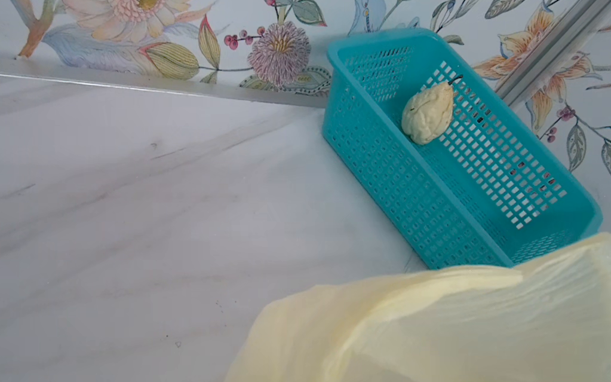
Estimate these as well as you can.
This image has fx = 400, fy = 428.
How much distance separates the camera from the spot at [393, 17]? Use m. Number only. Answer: 0.599
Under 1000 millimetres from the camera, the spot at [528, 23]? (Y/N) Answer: Y.
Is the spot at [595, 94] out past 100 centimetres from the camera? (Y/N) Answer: N.
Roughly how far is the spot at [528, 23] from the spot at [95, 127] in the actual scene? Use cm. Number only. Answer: 67.0
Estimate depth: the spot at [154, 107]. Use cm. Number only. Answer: 44.9
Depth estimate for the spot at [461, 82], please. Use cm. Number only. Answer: 62.5
